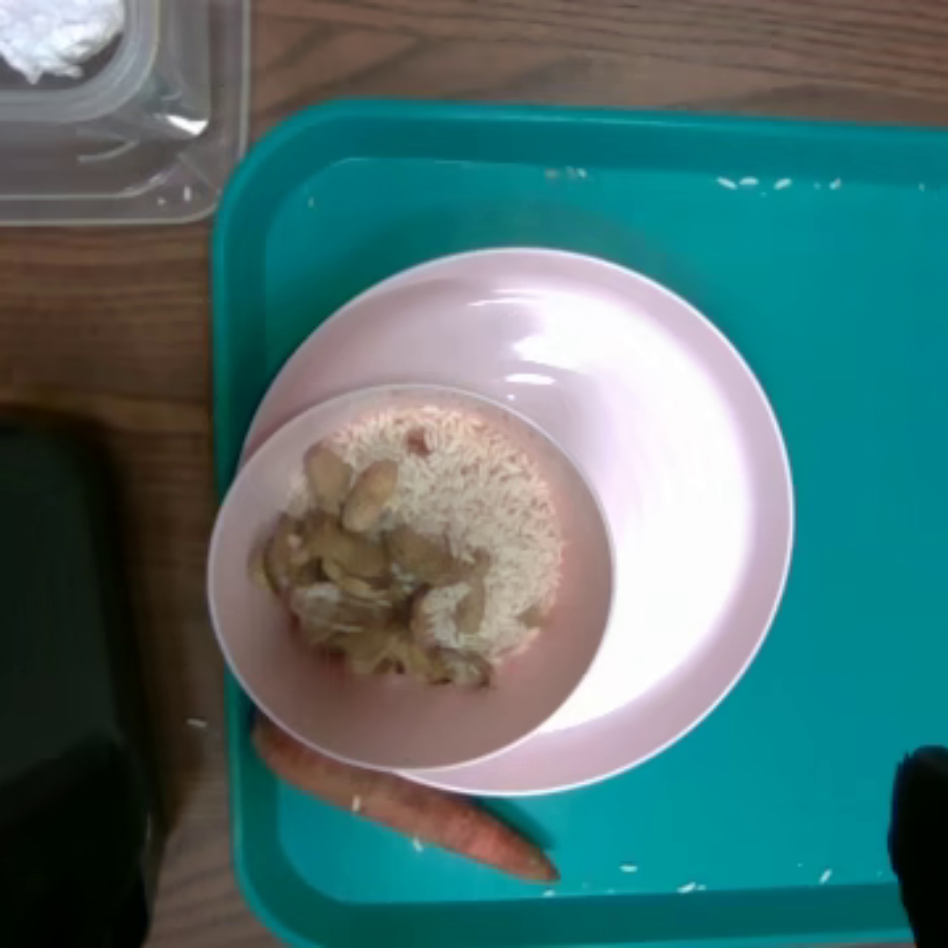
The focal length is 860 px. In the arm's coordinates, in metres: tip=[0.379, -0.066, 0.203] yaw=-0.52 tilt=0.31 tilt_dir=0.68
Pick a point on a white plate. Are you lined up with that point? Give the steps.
White plate: at (546, 330)
Going straight down, the gripper lands at: (455, 484)
Error right in the image ≈ 0.031 m
Error up in the image ≈ 0.049 m
Image right, in the arm's axes = (cos(yaw), sin(yaw)) = (cos(-0.52), sin(-0.52)) = (0.868, -0.497)
Image up, in the arm's axes = (-sin(yaw), cos(yaw)) = (0.497, 0.868)
Move = error right * image right + error up * image up = 0.031 * (0.868, -0.497) + 0.049 * (0.497, 0.868) = (0.051, 0.027) m
Goal = tip + move = (0.379, -0.066) + (0.051, 0.027) = (0.430, -0.039) m
Distance to move = sqrt(0.051^2 + 0.027^2) = 0.058 m
Lined up (within 0.02 m)? 0.058 >= 0.02, so no
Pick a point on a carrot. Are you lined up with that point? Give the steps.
Carrot: at (427, 815)
Going straight down, the gripper lands at: (455, 484)
Error right in the image ≈ -0.010 m
Error up in the image ≈ -0.117 m
Image right, in the arm's axes = (cos(yaw), sin(yaw)) = (cos(-0.52), sin(-0.52)) = (0.868, -0.497)
Image up, in the arm's axes = (-sin(yaw), cos(yaw)) = (0.497, 0.868)
Move = error right * image right + error up * image up = -0.010 * (0.868, -0.497) + (-0.117) * (0.497, 0.868) = (-0.067, -0.097) m
Goal = tip + move = (0.379, -0.066) + (-0.067, -0.097) = (0.312, -0.163) m
Distance to move = sqrt((-0.067)^2 + (-0.097)^2) = 0.118 m
Lined up (within 0.02 m)? 0.118 >= 0.02, so no
